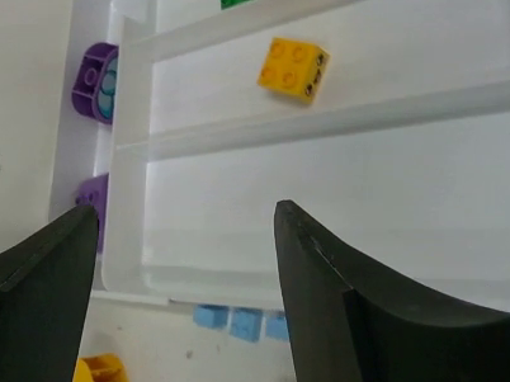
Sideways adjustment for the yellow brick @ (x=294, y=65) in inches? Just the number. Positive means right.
2.4
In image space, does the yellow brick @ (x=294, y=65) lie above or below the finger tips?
above
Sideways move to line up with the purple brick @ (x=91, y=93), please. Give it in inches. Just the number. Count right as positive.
-3.2
